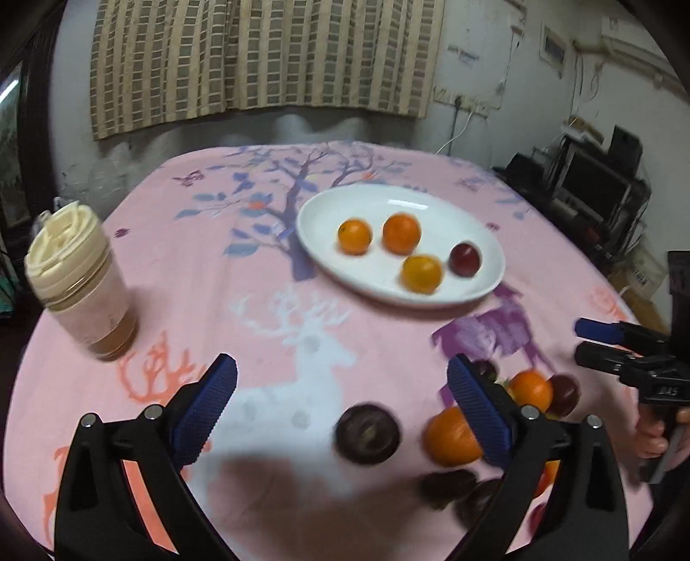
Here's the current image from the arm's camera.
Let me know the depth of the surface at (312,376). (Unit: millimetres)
190 millimetres

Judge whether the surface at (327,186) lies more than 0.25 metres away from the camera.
yes

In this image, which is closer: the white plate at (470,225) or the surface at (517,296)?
the surface at (517,296)

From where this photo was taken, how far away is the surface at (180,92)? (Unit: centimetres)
61 centimetres

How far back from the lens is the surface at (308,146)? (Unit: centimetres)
60 centimetres

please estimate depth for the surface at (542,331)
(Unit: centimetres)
24 centimetres

